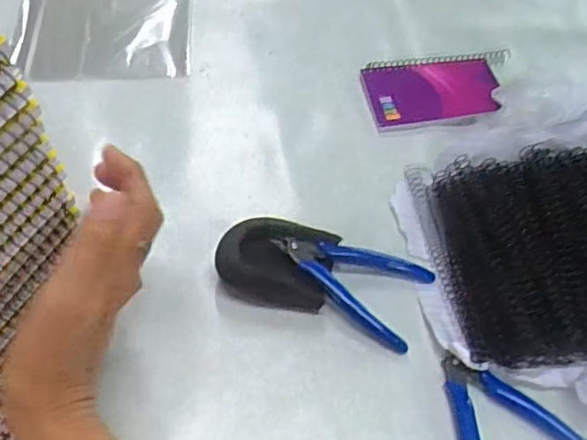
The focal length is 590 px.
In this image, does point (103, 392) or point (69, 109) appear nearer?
point (103, 392)

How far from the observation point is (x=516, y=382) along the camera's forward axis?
402 millimetres

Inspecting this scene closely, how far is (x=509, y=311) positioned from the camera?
391 mm

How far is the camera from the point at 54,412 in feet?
0.923

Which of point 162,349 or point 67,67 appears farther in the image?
point 67,67

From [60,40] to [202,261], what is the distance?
285 mm

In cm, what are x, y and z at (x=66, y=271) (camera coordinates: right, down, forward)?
(-11.1, 2.5, 28.6)

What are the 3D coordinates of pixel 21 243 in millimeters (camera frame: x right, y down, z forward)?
(-136, 12, 294)

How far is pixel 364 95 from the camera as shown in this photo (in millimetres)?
547

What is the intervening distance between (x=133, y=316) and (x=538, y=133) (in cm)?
33.5

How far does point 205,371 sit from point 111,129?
0.756ft

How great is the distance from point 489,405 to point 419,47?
350 millimetres

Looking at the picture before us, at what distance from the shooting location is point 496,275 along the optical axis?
40.9cm

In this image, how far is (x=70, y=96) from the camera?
525 millimetres

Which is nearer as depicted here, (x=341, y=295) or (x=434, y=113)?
(x=341, y=295)

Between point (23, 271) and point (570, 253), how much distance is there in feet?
1.145

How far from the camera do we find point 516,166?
455 millimetres

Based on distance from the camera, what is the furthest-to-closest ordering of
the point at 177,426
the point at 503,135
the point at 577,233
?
1. the point at 503,135
2. the point at 577,233
3. the point at 177,426

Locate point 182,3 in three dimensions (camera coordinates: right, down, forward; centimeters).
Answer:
(-11.4, -22.2, 60.0)

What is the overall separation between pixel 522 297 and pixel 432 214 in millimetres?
100

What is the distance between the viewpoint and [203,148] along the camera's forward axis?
20.07 inches

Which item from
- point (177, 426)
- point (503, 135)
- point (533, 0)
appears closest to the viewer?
point (177, 426)

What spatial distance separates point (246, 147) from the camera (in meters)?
0.513
